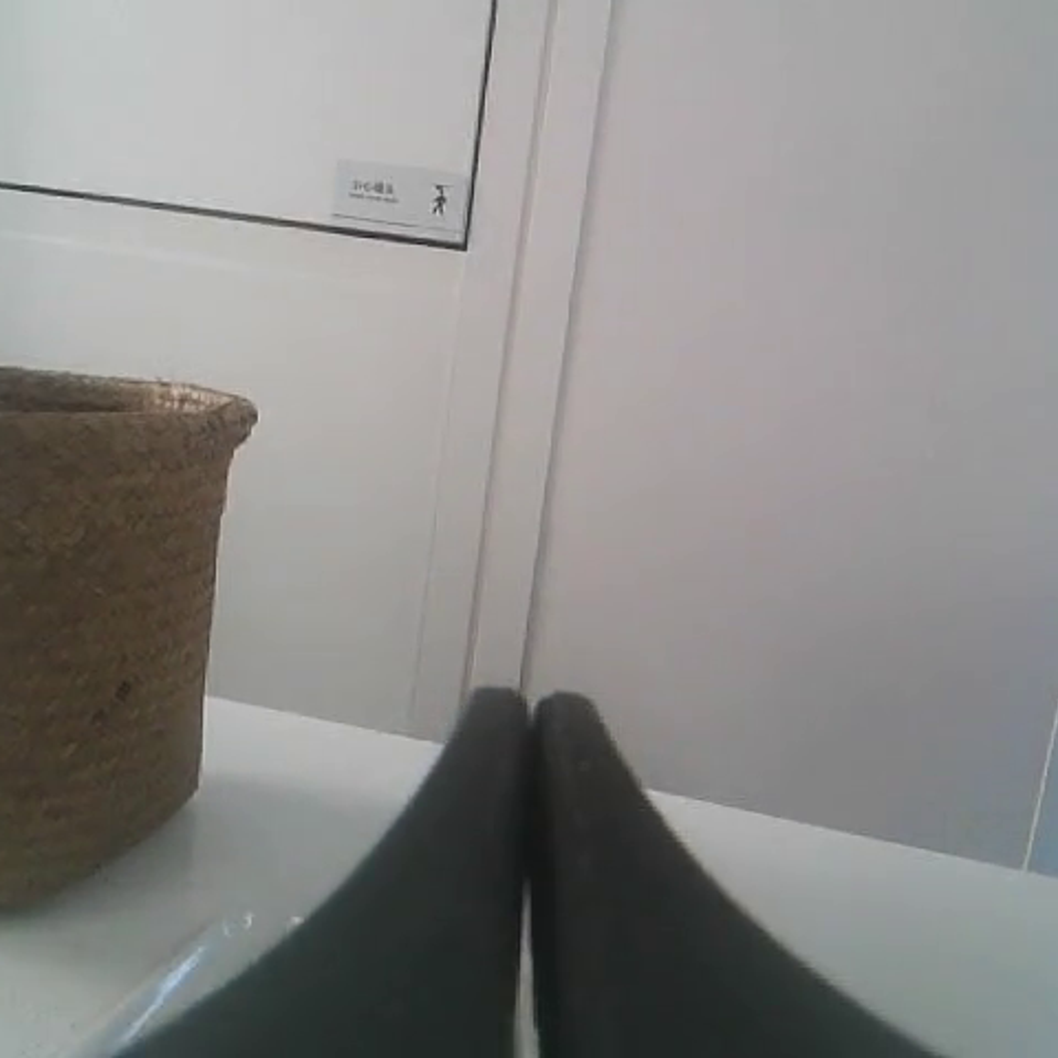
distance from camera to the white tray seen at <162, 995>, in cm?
Roughly 49.5 centimetres.
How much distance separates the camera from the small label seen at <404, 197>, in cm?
Roughly 112.3 centimetres.
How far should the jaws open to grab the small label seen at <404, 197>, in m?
Roughly 0.067 metres.
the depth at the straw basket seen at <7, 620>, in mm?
Roughly 484 millimetres.
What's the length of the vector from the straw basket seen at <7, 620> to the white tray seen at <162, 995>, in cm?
Roughly 18.3 centimetres.
